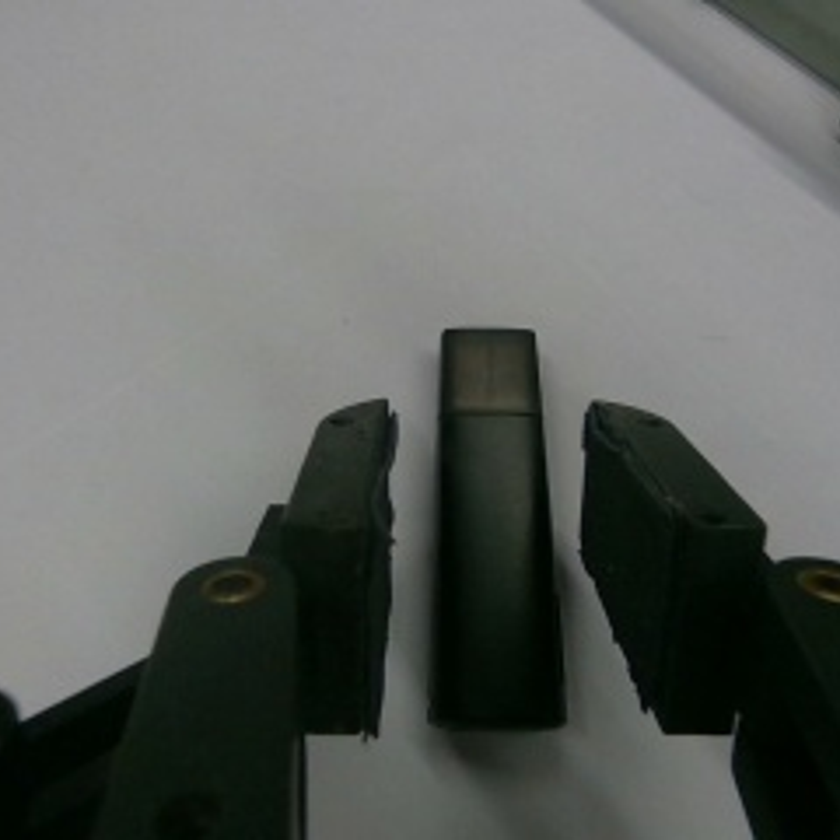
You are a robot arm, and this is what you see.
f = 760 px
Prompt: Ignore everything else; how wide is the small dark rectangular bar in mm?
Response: roughly 16 mm

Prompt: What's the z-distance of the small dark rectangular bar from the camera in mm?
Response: It's 109 mm away.

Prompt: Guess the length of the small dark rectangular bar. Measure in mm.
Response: close to 60 mm

